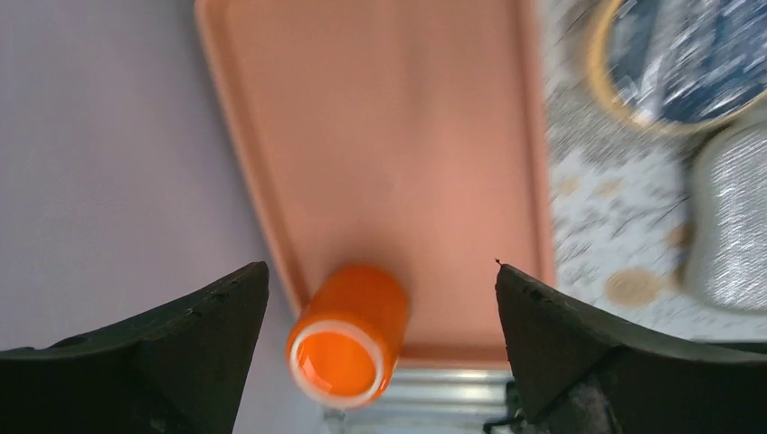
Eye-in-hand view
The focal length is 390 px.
I need the distance between the fingertips and the orange mug at x=347, y=334.
(A) 141 mm (B) 297 mm
A
How far does the hand need to go straight ahead to be even with the pink tray at x=379, y=90?
(A) 90 mm (B) 176 mm (C) 23 mm (D) 46 mm
B
Is the gripper lined up with the pink tray at x=379, y=90 to within 20 mm?
(A) Yes (B) No
B
